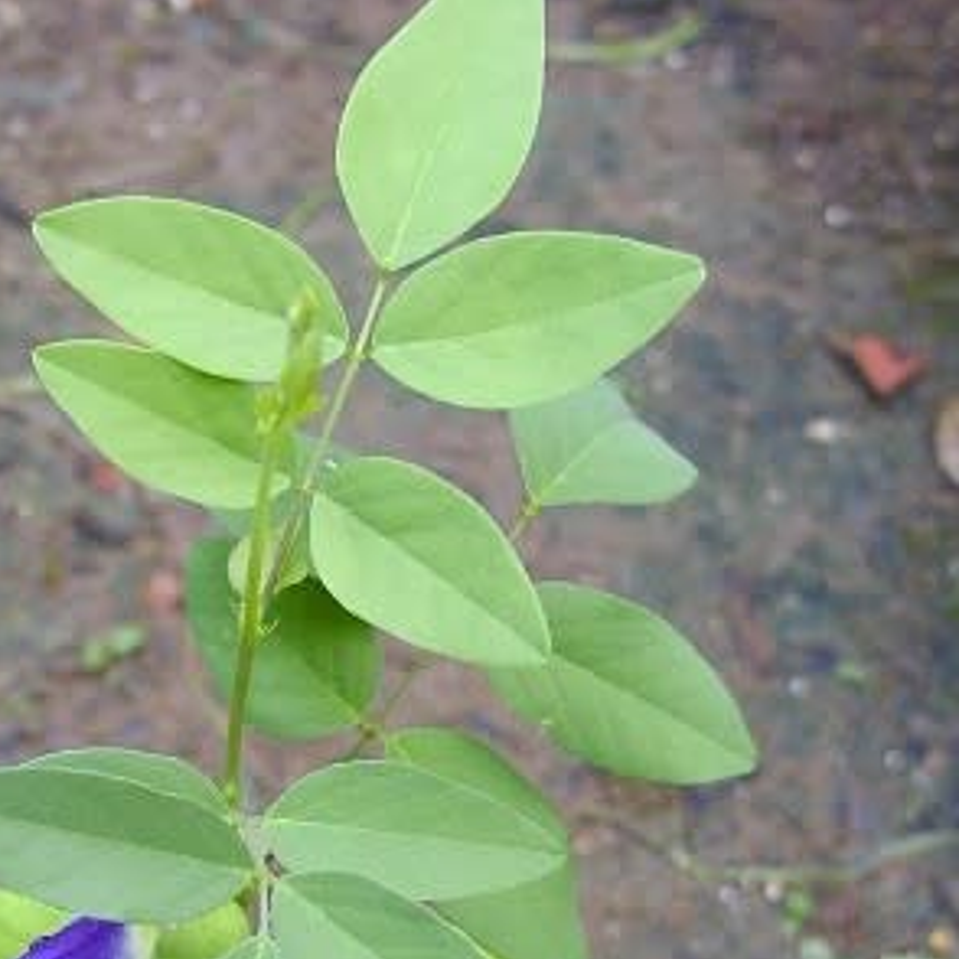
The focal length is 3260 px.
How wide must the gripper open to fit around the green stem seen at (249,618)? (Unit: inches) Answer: 0.1 inches
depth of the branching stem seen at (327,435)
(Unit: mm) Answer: 459 millimeters
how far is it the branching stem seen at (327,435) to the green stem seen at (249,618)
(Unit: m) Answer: 0.030 meters
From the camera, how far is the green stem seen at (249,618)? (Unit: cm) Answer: 44.9 centimeters
